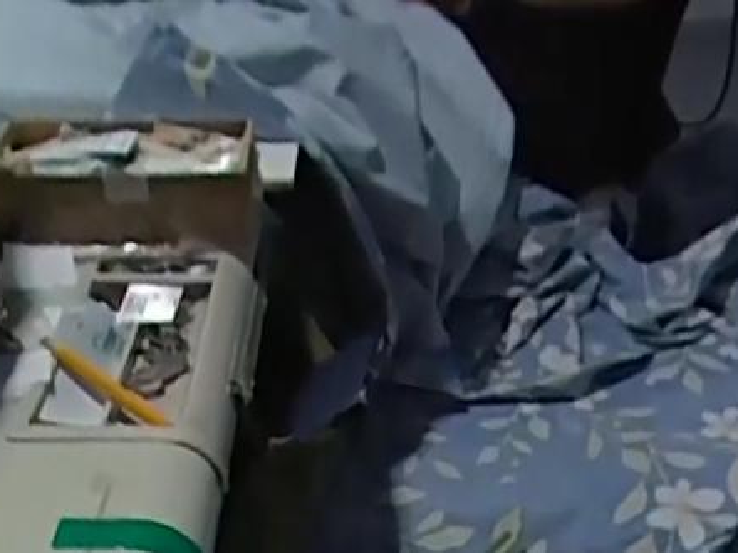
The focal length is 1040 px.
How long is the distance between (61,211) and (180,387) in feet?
0.49

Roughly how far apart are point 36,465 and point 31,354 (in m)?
0.09

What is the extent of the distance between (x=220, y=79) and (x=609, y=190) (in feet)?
1.93

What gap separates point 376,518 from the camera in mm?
899

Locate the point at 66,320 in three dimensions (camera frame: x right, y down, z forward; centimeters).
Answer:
(-15.7, 2.3, 53.6)

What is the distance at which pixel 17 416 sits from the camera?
18.52 inches

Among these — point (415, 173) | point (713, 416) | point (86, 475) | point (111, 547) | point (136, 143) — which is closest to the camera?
point (111, 547)

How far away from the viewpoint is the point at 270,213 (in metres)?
0.70

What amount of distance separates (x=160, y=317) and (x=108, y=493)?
140 mm

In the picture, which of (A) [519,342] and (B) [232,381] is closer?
(B) [232,381]

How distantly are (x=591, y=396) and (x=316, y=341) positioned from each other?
17.18 inches

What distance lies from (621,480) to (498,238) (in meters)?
0.28

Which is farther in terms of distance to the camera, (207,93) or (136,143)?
(207,93)

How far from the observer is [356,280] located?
0.86m

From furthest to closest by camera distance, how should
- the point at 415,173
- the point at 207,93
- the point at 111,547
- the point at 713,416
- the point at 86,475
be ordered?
the point at 713,416
the point at 415,173
the point at 207,93
the point at 86,475
the point at 111,547

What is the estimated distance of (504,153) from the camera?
0.99 m

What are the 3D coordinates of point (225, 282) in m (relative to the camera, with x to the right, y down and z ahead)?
(-0.081, 0.003, 0.587)

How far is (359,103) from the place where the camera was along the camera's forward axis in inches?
34.01

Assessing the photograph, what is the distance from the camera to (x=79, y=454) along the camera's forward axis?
45.0 cm

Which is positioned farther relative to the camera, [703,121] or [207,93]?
[703,121]

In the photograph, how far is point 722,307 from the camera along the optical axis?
3.607 feet

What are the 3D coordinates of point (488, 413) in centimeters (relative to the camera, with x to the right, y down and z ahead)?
(11.6, 13.2, 100.7)

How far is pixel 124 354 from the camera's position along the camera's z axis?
53.5 cm
